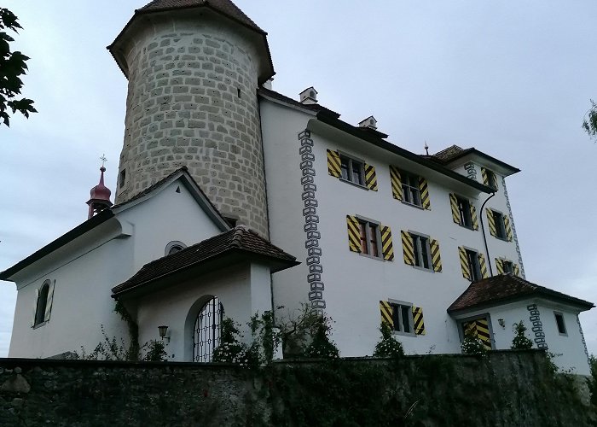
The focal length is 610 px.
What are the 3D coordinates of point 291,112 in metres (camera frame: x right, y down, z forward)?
(-0.24, -3.37, 20.44)

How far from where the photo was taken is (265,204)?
66.4 ft

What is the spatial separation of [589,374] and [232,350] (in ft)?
54.2

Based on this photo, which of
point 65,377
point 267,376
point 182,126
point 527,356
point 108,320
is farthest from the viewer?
point 182,126

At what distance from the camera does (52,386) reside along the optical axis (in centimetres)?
743

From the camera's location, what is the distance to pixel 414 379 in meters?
12.2

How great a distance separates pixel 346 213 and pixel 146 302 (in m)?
8.42

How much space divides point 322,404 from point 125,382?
3.51 metres

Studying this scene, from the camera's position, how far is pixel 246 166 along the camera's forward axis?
64.8ft

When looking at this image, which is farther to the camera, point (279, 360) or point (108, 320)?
point (108, 320)

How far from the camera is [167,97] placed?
19750 mm

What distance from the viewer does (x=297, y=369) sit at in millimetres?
10055

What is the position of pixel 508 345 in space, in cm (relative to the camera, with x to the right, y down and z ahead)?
(715, 448, 2084)

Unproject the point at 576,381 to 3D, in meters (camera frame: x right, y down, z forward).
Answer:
(8.54, 5.16, 18.84)

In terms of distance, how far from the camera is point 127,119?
2088cm

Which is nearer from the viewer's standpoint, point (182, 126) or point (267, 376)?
point (267, 376)

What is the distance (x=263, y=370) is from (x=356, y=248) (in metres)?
10.3

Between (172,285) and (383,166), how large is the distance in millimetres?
11866

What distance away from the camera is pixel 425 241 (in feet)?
75.5

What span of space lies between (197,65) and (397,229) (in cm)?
883

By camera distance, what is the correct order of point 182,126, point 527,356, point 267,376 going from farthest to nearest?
point 182,126, point 527,356, point 267,376

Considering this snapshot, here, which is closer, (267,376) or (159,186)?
(267,376)

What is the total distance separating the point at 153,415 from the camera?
8.14m
